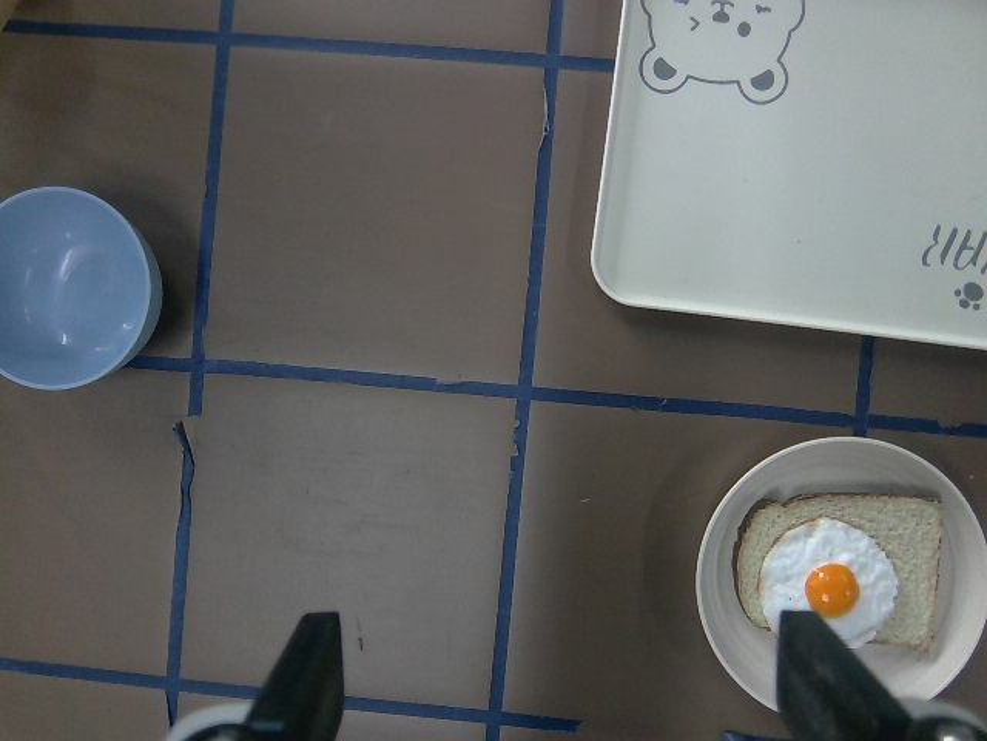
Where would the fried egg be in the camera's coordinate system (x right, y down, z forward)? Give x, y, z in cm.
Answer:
(22.0, 13.1, 48.2)
